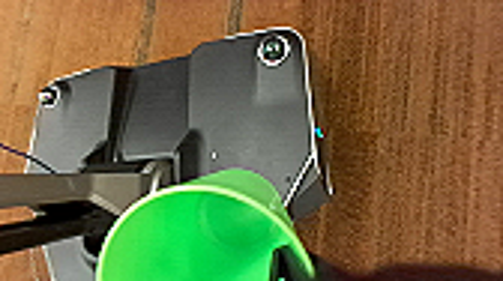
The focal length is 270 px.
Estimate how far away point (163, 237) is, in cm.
15.8
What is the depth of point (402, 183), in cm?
64.6
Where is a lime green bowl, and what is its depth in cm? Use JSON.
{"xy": [202, 231], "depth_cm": 17.7}
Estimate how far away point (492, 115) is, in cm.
61.2
